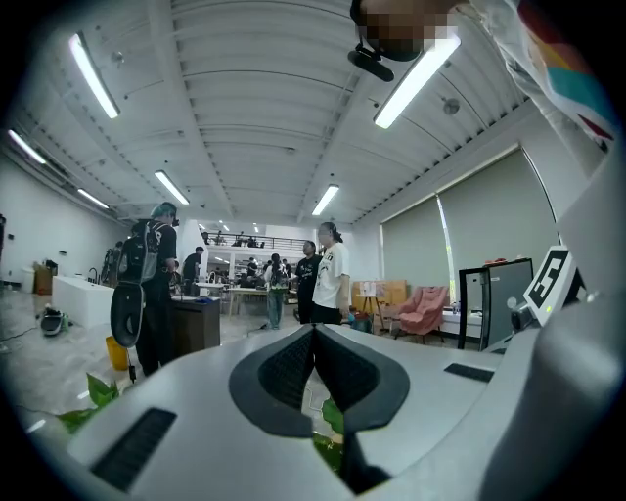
In this image, the depth of point (348, 151) is roughly 6 feet.
Between point (297, 200) and point (243, 238), the distance is 7 feet.
Point (196, 151) and point (344, 150) sit about 7 feet from each other.
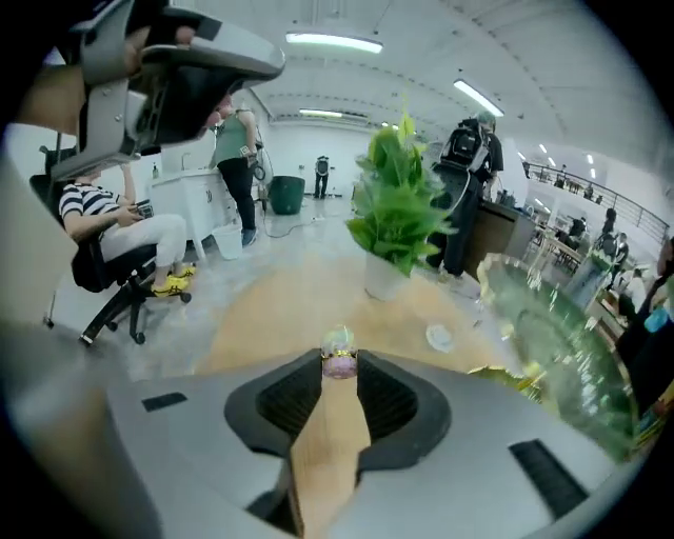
In this image, the depth of point (211, 302) is roughly 3 feet.
Between point (304, 134) and point (341, 235), the distance is 15 feet.
Point (277, 139) and point (201, 218) sit about 16 feet from each other.
